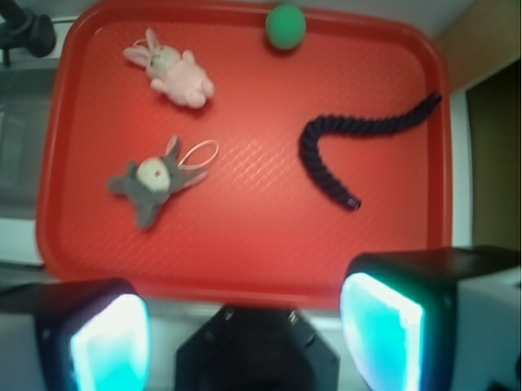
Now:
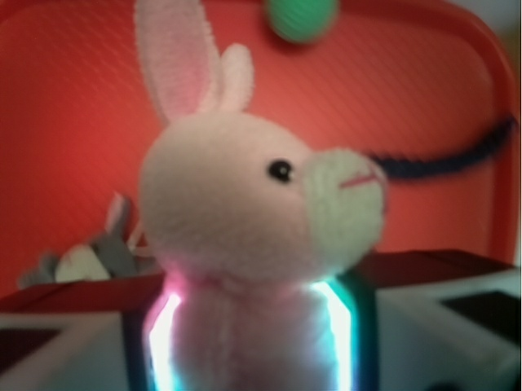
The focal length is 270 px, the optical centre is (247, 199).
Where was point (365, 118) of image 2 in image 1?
[330, 96]
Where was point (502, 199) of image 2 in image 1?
[435, 152]
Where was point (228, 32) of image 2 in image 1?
[243, 45]
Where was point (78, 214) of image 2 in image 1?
[145, 151]
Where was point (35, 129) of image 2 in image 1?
[121, 98]
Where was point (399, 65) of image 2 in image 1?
[352, 64]
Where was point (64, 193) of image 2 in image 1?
[137, 137]
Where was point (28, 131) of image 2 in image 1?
[116, 99]
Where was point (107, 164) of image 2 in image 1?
[166, 121]
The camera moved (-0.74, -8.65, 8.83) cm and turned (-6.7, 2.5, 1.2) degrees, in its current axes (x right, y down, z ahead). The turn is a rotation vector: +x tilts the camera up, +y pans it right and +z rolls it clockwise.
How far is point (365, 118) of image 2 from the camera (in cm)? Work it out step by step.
In image 1: (330, 96)
Lens distortion: small
With the camera's turn undone = (330, 96) rotated by (6.7, -2.5, -1.2) degrees = (319, 58)
Disparity in y = 58 − 118 = -60 px
Pixels from centre = 58 − 199 = -141 px
Depth = (focal length × move down − pixels from centre × move ahead) ÷ disparity = (270 × (-8.65) − (-141) × 8.83) ÷ (-60) = (-2335.5 − (-1245.03)) ÷ (-60) = -1090.47 ÷ (-60) = 18.2 cm
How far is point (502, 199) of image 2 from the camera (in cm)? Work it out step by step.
In image 1: (435, 152)
Lens distortion: too large to triangulate
Depth ≈ 18.7 cm
